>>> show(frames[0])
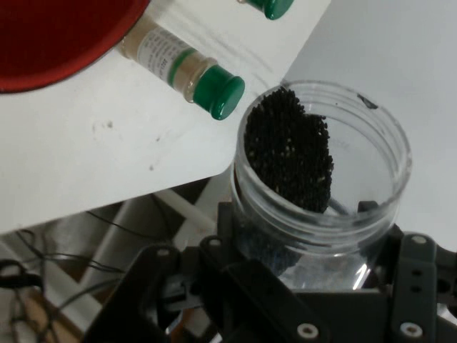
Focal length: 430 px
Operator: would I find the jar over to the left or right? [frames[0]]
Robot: right
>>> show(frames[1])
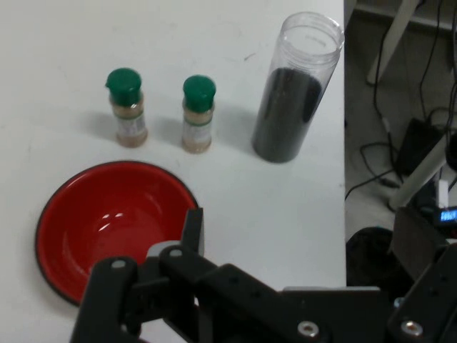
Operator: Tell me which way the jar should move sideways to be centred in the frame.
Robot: right
